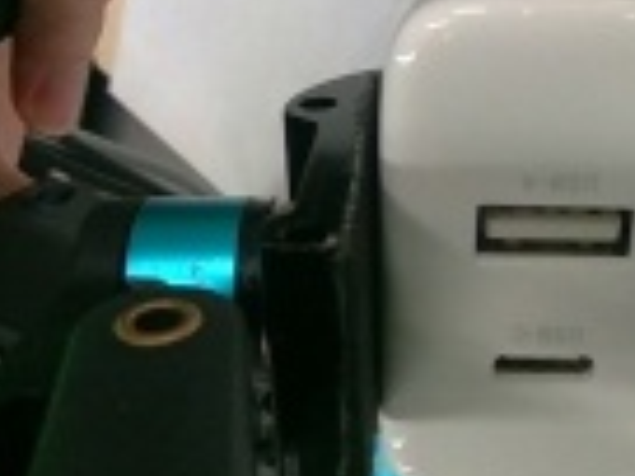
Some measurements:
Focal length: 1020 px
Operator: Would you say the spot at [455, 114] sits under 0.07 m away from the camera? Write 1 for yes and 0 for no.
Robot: 0
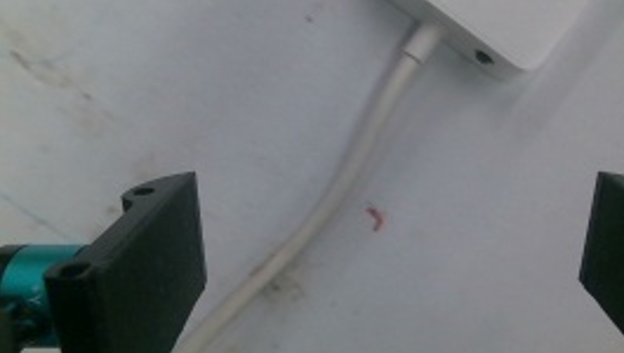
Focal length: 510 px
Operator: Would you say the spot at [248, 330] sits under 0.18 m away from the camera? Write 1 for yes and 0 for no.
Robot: 0
